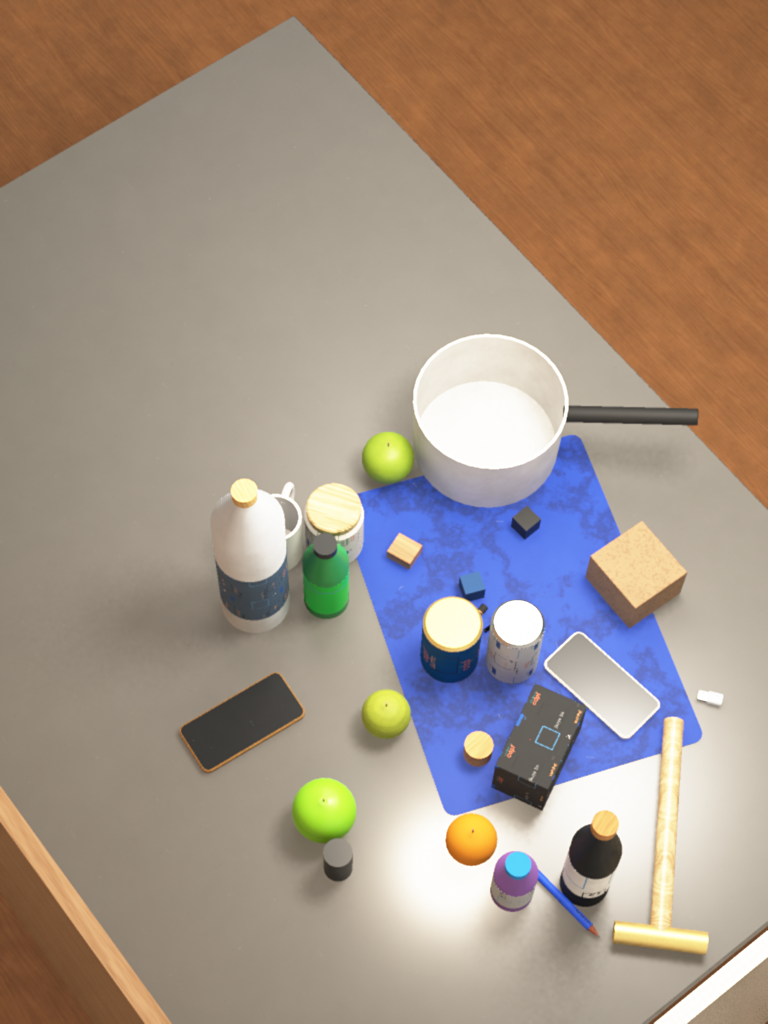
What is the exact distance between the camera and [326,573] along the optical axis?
2.48 meters

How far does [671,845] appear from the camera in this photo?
2432mm

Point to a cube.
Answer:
(525,522)

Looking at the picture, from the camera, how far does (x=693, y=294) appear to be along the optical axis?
141.15 inches

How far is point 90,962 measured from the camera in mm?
2088

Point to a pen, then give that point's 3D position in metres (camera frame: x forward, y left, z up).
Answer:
(567, 904), at (2.413, -0.220, -0.471)

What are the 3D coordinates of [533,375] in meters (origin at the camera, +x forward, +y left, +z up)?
(2.688, -0.200, 0.182)

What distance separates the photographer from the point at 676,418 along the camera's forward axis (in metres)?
2.57

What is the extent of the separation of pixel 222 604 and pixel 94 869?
37.0cm

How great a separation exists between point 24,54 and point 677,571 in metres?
1.89

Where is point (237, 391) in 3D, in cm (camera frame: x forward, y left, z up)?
(273.9, 19.9, 16.4)

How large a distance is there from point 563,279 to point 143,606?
1301 millimetres

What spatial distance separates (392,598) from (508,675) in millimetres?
190

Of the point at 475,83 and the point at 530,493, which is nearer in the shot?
the point at 530,493

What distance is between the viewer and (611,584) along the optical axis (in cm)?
255.3

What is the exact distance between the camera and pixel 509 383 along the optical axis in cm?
273.7

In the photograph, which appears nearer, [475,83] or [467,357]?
[467,357]

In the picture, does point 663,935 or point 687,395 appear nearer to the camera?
point 663,935

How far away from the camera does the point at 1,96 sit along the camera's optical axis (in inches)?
148.11
